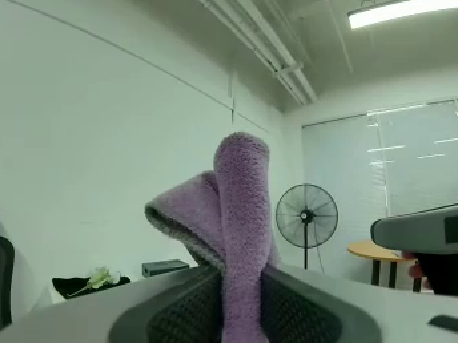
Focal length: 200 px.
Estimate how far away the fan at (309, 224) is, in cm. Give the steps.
True size ≈ 73.6 cm
Edges: (279, 201), (328, 239)
Size in pixels = √((328 - 279)² + (239 - 201)²) = 62 px
Distance = focal length × true size / size in pixels = 200 × 73.6 / 62 = 237.4 cm
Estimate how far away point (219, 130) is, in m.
1.768
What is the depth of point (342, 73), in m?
2.465
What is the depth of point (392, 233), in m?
0.131
